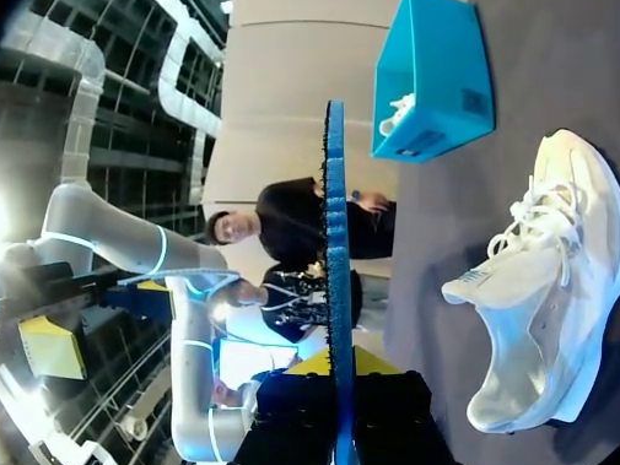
checking depth order, the spot at pixel column 524, row 140 or the spot at pixel column 227, row 97 nearer the camera? Answer: spot at pixel column 524, row 140
Note to self: check how much farther the spot at pixel column 280, row 93 is from the camera than the spot at pixel column 416, row 323. [inches] Answer: 42.8
So how far away from us is the spot at pixel column 411, row 329 in this picture? [inches] Answer: 25.0
What's the camera's distance to the spot at pixel column 544, row 298? [inches] Answer: 4.4
How far does the camera sit from the spot at pixel column 350, row 146? [inches] Answer: 68.2
Work out how far the spot at pixel column 350, row 146 is from the spot at pixel column 411, row 329. [inches] Answer: 55.2
How much distance lies between the spot at pixel column 227, row 97 and the spot at pixel column 544, row 298, point to point? [inches] Answer: 82.6
